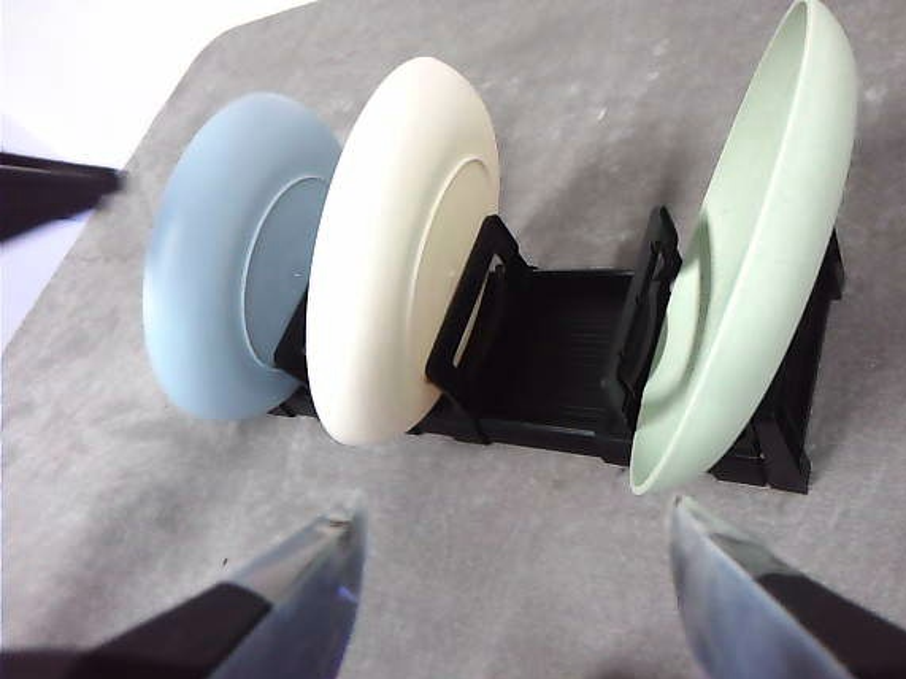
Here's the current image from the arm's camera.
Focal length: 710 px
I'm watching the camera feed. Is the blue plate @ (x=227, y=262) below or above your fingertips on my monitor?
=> above
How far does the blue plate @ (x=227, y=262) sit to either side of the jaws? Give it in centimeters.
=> left 15.2 centimeters
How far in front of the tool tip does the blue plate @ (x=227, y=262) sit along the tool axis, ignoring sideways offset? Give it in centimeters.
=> 25.6 centimeters
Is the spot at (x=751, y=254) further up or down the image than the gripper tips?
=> up
